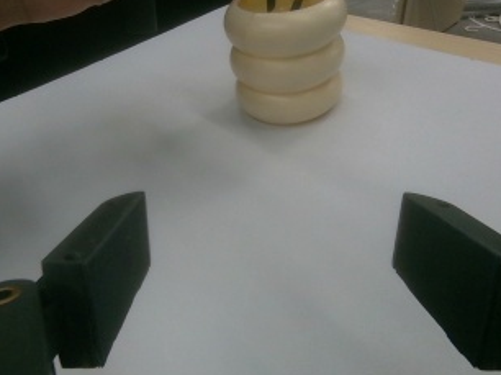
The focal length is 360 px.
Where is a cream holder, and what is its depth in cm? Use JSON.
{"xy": [288, 51], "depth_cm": 27.8}
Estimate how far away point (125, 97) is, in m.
0.412
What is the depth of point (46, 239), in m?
0.268
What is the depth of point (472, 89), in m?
0.334
